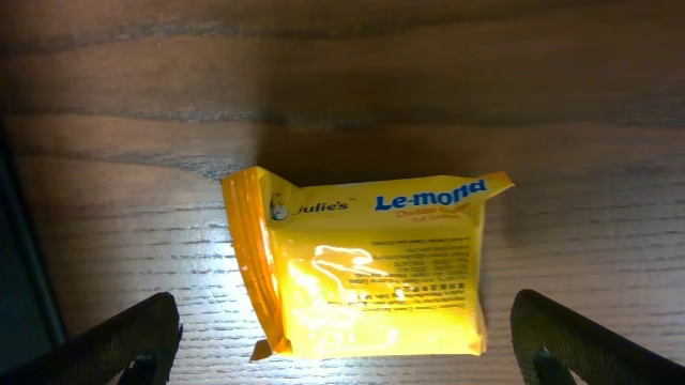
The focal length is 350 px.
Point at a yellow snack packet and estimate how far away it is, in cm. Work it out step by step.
Position in the image: (358, 251)
Edges: (238, 261), (479, 266)
Size in the image = sqrt((479 - 238)^2 + (266 - 261)^2) = 241 px
Physical size: about 6.5 cm
Depth = focal length * physical size / size in the image = 350 * 6.5 / 241 = 9.4 cm
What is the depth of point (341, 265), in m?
0.090
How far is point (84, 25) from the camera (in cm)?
10.1
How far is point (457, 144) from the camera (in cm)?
10.5
